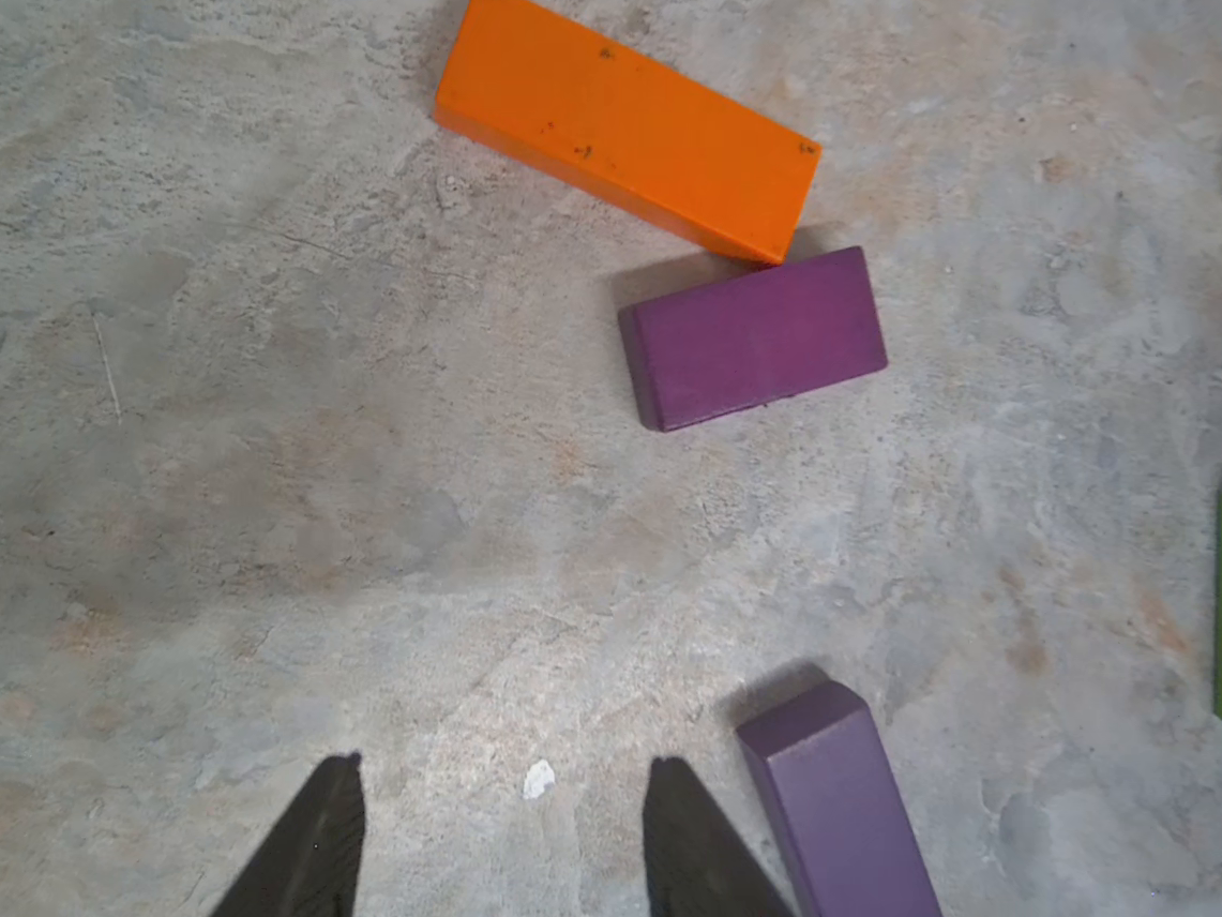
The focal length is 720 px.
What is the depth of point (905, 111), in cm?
18.4
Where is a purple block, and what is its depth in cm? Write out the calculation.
Location: (810, 748)
Edge pixels: (783, 856), (905, 812)
Size in pixels = sqrt((905 - 783)**2 + (856 - 812)**2) = 130 px
Actual size ~ 3.0 cm
Depth = focal length * actual size / size in pixels = 720 * 3.0 / 130 = 16.6 cm
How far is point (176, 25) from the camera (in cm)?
16.1
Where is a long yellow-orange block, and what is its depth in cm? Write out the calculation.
Location: (546, 91)
Edge pixels: (453, 47), (802, 209)
Size in pixels = sqrt((802 - 453)**2 + (209 - 47)**2) = 385 px
Actual size ~ 8.7 cm
Depth = focal length * actual size / size in pixels = 720 * 8.7 / 385 = 16.3 cm
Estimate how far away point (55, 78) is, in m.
0.16
